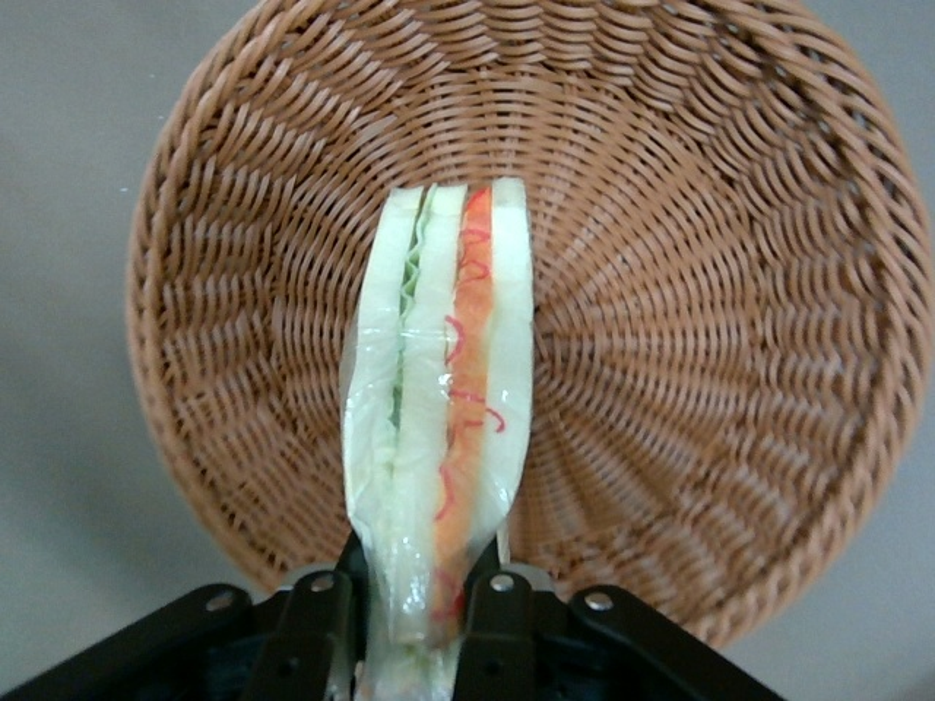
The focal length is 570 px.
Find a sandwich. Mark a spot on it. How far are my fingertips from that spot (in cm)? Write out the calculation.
Where the fingertips would meet: at (429, 539), depth ≈ 16.3 cm
Sandwich: at (440, 424), depth ≈ 14.0 cm
Forward = object depth − fingertip depth = 14.0 − 16.3 = -2.3 cm
Right of the fingertips ≈ 0.5 cm
Down from the fingertips ≈ -3.6 cm
Total distance = √(forward² + right² + down²) = √((-2.3)² + 0.5² + (-3.6)²) = 4.3 cm
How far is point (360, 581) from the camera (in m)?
0.127
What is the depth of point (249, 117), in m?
0.211
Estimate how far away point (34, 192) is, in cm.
27.2
